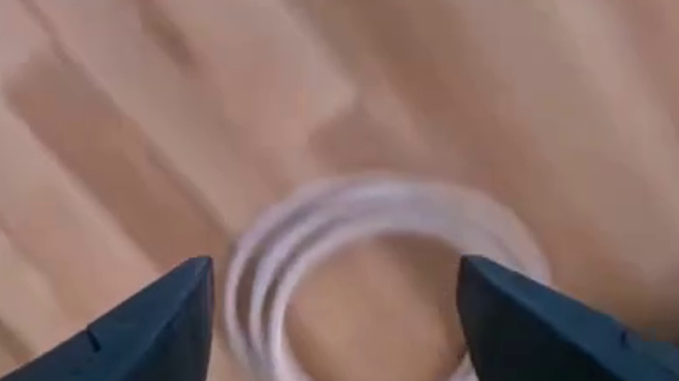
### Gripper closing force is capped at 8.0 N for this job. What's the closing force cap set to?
The closing force is capped at 8.0 N.

### How far left/right must the TCP travel to sit in line with the coil seen at (376, 310)? (in centimeters) A rough figure will do.
3 centimeters right, more or less.

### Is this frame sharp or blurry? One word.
Blurry

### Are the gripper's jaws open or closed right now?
The jaws are open, with a wide gap between them.

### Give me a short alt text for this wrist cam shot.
Pale coiled cable on a wooden surface between dark gripper jaws

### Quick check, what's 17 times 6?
17 times 6 is 102.

